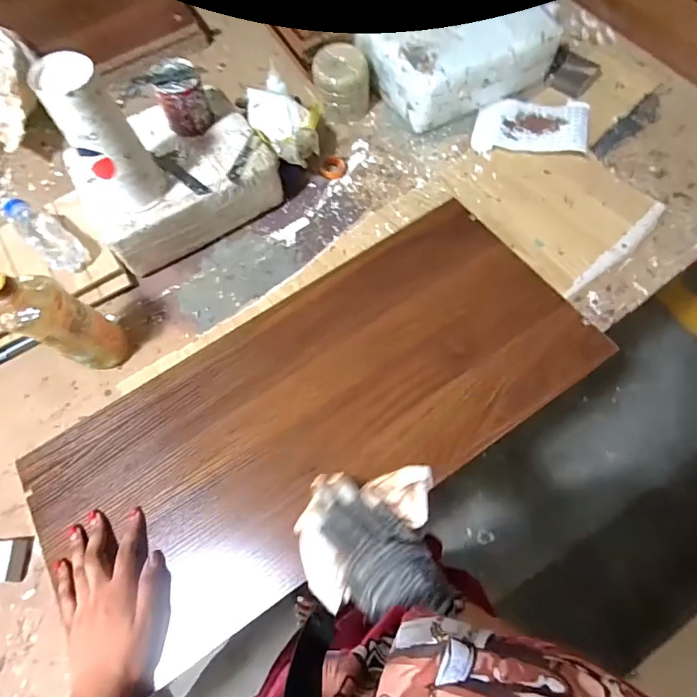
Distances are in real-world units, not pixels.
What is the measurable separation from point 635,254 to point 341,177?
465mm

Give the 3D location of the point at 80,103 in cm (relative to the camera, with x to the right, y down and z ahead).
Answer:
(-28.0, -25.6, 46.1)

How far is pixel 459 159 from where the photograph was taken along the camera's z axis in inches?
29.32

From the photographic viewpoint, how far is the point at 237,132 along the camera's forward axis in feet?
2.127

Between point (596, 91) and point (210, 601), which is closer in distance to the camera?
point (210, 601)

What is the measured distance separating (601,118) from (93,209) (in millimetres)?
838

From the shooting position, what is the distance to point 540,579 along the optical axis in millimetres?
1272

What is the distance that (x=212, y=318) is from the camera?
645 millimetres

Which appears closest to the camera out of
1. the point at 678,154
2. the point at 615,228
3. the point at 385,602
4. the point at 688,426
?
the point at 385,602

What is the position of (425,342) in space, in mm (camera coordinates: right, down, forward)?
(103, -8, 591)

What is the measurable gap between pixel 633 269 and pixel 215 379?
605mm

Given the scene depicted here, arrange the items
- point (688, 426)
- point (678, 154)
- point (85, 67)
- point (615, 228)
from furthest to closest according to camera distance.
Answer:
point (688, 426) > point (678, 154) > point (615, 228) > point (85, 67)

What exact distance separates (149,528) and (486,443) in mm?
405

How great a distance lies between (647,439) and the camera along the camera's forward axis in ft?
4.823

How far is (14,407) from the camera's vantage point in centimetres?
61.2

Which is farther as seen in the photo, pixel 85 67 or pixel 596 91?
pixel 596 91

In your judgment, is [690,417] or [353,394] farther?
[690,417]

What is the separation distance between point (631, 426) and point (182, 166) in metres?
1.569

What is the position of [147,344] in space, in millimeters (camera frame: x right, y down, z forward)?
(-292, -6, 638)

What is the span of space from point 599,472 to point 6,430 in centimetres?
149.4

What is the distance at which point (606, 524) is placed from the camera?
130.4cm

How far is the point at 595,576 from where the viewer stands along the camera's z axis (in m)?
1.256

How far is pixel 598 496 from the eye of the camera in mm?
1340
